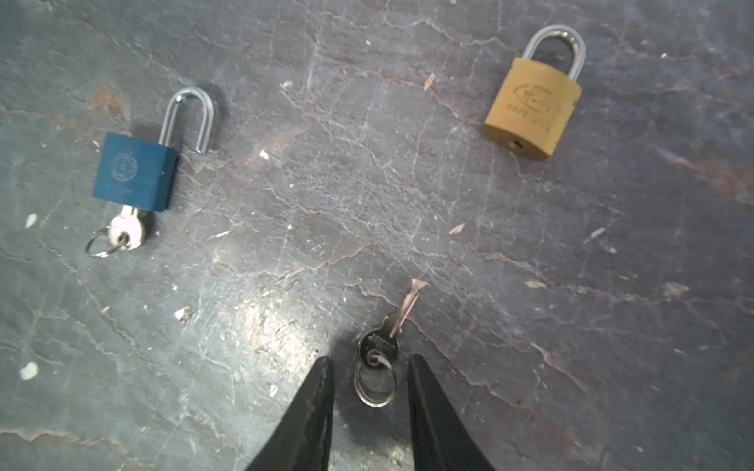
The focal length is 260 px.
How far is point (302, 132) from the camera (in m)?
0.106
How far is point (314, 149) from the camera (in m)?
0.105
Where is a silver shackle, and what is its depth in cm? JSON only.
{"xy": [561, 31], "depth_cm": 9.4}
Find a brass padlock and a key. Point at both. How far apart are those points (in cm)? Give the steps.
Brass padlock: at (538, 95), depth ≈ 8.8 cm
Key: at (378, 342), depth ≈ 9.8 cm
Offset in the image plane ≈ 9.7 cm
Depth offset = 9.8 − 8.8 = 1.0 cm
Distance = √(offset in the image plane² + depth offset²) = √(9.7² + 1.0²) = 9.8 cm
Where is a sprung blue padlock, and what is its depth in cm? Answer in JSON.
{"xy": [137, 164], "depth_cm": 10.0}
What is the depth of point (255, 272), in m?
0.105
